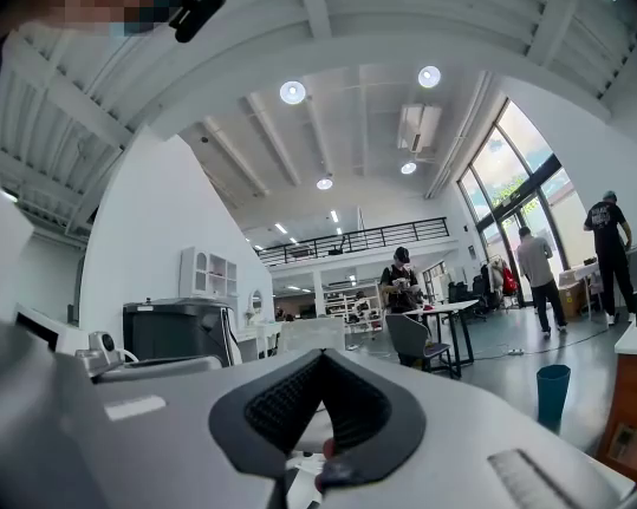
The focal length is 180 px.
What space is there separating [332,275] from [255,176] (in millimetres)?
4427

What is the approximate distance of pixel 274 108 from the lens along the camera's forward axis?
12.757ft

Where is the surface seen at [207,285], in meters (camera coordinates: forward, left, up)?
(2.237, 1.552, -0.418)

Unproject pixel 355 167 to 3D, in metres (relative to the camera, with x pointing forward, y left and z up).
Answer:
(5.808, -1.263, 3.070)

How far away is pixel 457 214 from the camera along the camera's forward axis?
4.705 m

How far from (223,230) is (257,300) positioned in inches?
66.03

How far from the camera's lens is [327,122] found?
4.286 meters

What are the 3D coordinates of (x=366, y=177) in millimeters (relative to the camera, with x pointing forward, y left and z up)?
(6229, -1791, 2883)

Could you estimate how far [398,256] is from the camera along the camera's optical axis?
210.2cm

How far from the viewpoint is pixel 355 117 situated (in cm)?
414.8

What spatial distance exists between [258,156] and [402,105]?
14.375 ft

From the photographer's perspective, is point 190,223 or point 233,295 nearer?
point 190,223

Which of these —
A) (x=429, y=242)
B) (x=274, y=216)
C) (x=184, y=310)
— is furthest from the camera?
(x=274, y=216)

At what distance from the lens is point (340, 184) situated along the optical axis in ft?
20.702

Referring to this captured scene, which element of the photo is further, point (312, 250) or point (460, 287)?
point (312, 250)

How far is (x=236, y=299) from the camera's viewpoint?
3013 millimetres

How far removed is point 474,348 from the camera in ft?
5.834

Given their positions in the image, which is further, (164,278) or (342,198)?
(342,198)

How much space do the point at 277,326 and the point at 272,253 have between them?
364.7cm

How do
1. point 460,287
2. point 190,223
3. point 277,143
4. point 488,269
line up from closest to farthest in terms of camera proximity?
point 190,223 < point 488,269 < point 460,287 < point 277,143

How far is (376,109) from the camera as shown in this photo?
3853 mm

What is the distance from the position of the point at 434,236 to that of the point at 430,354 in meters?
5.476

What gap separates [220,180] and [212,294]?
5099 millimetres
